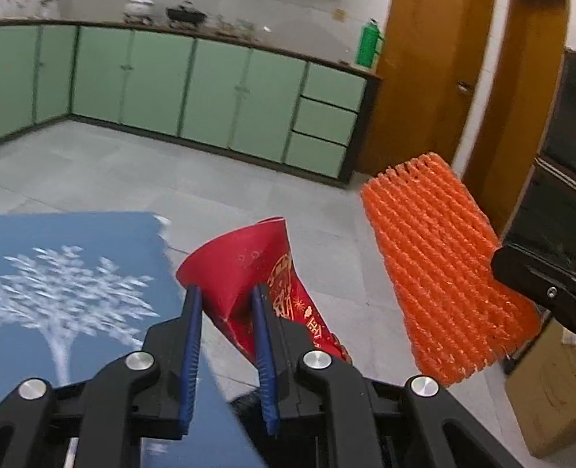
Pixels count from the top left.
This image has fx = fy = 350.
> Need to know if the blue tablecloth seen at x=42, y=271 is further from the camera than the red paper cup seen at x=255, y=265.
Yep
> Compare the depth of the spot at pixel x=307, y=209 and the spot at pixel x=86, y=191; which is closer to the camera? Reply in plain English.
That would be the spot at pixel x=86, y=191.
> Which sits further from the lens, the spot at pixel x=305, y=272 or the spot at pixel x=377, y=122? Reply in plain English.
Farther: the spot at pixel x=377, y=122
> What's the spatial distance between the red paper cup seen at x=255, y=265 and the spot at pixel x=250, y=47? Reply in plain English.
Roughly 2.12 m in a straight line.
